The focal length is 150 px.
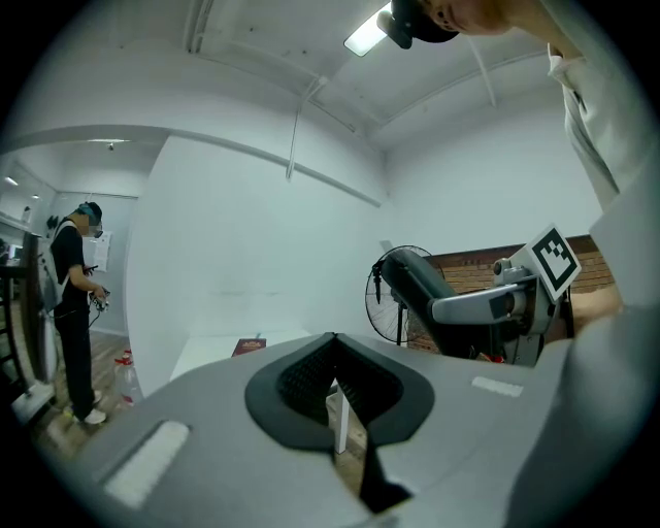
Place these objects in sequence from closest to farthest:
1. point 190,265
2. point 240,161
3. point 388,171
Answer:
point 190,265 < point 240,161 < point 388,171

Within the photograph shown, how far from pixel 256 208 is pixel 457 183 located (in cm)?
194.5

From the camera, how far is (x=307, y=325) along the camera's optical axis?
115.9 centimetres

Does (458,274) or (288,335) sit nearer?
(288,335)

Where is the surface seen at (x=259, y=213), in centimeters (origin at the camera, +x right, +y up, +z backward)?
(-49.9, 34.0, -101.1)

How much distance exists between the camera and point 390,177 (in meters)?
1.935

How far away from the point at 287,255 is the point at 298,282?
21.8 cm

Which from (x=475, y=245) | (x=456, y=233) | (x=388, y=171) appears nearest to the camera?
(x=475, y=245)

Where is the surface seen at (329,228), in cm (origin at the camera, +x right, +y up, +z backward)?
(-1.0, 30.5, -137.4)

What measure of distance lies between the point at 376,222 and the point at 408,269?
1778 mm

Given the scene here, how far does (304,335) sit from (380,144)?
253.6 centimetres

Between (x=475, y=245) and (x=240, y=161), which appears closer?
(x=240, y=161)

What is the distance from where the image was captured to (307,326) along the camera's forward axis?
45.61 inches

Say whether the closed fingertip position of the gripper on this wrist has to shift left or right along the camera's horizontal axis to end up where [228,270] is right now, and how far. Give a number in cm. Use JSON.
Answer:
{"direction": "left", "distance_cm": 64.3}

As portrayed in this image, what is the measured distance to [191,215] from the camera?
0.743 metres

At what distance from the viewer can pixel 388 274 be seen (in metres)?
0.198

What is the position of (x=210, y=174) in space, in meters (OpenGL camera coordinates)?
(-0.803, 0.589, -0.811)

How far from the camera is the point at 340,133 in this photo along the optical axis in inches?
59.69

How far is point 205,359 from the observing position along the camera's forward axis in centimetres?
52.4

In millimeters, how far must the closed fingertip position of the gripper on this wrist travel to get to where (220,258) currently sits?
1009

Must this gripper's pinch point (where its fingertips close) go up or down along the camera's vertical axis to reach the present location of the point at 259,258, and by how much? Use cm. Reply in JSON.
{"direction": "up", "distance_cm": 8.0}

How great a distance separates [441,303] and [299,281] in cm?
108.2

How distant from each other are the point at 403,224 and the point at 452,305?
1847mm

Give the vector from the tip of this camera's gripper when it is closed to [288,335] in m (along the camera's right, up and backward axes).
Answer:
(-0.292, -0.440, -0.858)

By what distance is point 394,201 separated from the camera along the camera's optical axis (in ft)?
6.106

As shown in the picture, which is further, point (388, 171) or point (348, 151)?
point (388, 171)

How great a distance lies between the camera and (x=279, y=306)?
1.046m
